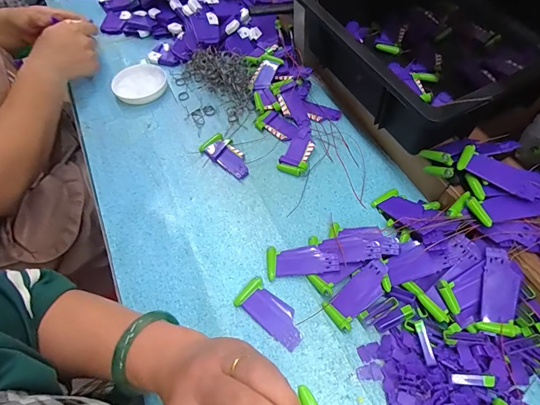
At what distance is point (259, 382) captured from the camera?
214mm

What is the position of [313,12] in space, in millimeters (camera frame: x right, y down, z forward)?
(68, -290, 508)

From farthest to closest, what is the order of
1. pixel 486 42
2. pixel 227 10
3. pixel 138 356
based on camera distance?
pixel 227 10
pixel 486 42
pixel 138 356

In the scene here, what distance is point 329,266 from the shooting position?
0.409 metres

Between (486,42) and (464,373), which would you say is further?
(486,42)

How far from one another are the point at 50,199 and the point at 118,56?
1.034 ft

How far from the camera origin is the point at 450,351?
1.117 ft

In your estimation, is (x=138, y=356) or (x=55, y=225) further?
(x=55, y=225)

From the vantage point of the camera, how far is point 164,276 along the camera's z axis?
438 millimetres

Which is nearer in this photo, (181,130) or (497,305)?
(497,305)

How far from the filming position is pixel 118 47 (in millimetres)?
723

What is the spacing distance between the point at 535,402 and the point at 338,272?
242 millimetres

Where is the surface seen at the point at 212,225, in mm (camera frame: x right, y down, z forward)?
(-78, 32, 472)

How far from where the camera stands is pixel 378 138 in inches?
20.24

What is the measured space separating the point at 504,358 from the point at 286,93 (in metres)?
0.474

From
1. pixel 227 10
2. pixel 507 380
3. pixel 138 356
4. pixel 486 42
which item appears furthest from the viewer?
pixel 227 10

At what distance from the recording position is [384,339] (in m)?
0.370

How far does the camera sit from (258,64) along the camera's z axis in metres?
0.604

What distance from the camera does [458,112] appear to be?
0.352m

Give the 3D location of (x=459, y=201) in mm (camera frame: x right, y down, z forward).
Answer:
(231, -2, 388)

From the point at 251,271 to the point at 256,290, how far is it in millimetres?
28

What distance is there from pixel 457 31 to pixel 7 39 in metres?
0.848

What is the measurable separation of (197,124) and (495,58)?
0.505 m
